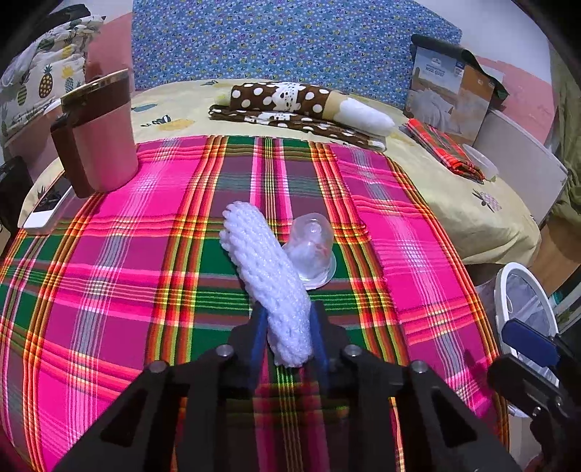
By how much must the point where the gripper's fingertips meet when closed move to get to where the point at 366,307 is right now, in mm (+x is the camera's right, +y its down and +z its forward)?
(57, 6, 20)

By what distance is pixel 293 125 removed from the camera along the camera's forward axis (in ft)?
1.731

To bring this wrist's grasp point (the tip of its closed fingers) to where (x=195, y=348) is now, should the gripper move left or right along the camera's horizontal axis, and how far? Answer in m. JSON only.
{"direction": "left", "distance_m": 0.055}

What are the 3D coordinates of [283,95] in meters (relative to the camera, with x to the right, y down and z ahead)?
(-0.011, -0.403, 0.483)

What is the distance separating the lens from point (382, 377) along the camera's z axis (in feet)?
0.203

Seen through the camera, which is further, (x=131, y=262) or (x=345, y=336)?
(x=131, y=262)

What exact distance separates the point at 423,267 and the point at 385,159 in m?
0.203

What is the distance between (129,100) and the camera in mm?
156

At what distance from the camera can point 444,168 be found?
0.571 m

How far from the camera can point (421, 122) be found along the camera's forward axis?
2.373 feet

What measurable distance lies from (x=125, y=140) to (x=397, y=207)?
1.060ft

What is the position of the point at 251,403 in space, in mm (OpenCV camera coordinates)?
(-20, 85, 103)

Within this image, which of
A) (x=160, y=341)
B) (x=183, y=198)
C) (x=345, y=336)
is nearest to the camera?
(x=345, y=336)

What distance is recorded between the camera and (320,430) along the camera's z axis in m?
0.096

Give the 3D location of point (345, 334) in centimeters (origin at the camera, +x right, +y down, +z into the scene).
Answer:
(2.5, 3.6, 9.0)

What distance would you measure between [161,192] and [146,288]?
0.112 m

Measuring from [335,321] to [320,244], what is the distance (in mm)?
53

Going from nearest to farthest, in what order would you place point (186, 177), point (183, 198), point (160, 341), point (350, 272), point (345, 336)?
point (345, 336) < point (160, 341) < point (350, 272) < point (183, 198) < point (186, 177)

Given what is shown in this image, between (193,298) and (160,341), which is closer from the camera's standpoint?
(160,341)

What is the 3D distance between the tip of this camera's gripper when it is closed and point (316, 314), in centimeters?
3.0

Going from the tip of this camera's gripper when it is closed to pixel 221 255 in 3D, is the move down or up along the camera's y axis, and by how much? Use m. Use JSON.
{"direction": "up", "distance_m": 0.031}

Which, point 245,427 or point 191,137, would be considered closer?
point 245,427

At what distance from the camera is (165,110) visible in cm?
57.2

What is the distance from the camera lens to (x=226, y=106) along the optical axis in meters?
0.500

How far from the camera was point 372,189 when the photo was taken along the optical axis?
0.253 meters

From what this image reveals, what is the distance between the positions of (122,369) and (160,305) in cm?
5.4

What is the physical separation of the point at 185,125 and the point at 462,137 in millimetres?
1261
